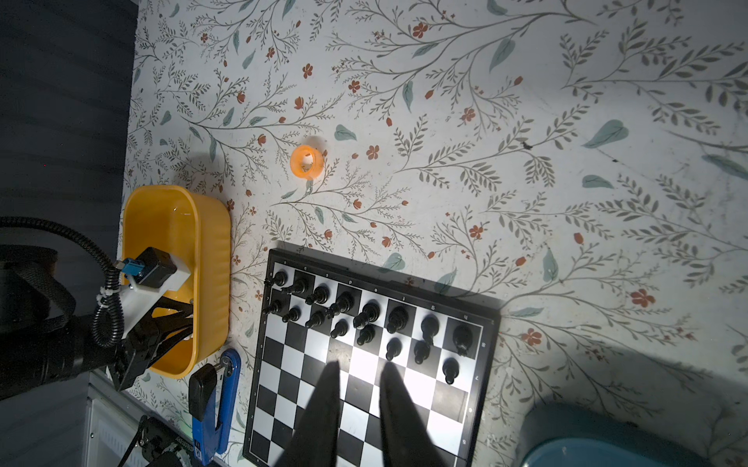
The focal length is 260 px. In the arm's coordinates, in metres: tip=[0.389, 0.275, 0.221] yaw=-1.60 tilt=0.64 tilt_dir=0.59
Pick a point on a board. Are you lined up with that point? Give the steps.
Board: at (294, 349)
Going straight down, the gripper lands at: (433, 284)
Gap right in the image ≈ -0.172 m
Gap up in the image ≈ -0.086 m
Image right, in the arm's axes = (cos(yaw), sin(yaw)) = (cos(-1.60), sin(-1.60)) = (-0.029, -1.000)
Image up, in the arm's axes = (-sin(yaw), cos(yaw)) = (1.000, -0.029)
Move = gap right · image right + gap up · image up = -0.172 · (-0.029, -1.000) + (-0.086) · (1.000, -0.029) = (-0.081, 0.174) m
Goal = tip + move = (0.389, 0.275) + (-0.081, 0.174) = (0.308, 0.449) m
Distance to move = √((-0.081)² + 0.174²) = 0.192 m
Lined up (within 0.02 m)? 0.192 ≥ 0.02, so no
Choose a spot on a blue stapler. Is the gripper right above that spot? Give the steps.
Blue stapler: at (209, 430)
Going straight down, the gripper lands at: (433, 284)
Gap right in the image ≈ -0.309 m
Gap up in the image ≈ -0.209 m
Image right, in the arm's axes = (cos(yaw), sin(yaw)) = (cos(-1.60), sin(-1.60)) = (-0.029, -1.000)
Image up, in the arm's axes = (-sin(yaw), cos(yaw)) = (1.000, -0.029)
Move = gap right · image right + gap up · image up = -0.309 · (-0.029, -1.000) + (-0.209) · (1.000, -0.029) = (-0.200, 0.315) m
Goal = tip + move = (0.389, 0.275) + (-0.200, 0.315) = (0.189, 0.590) m
Distance to move = √((-0.200)² + 0.315²) = 0.373 m
Lined up (within 0.02 m)? 0.373 ≥ 0.02, so no
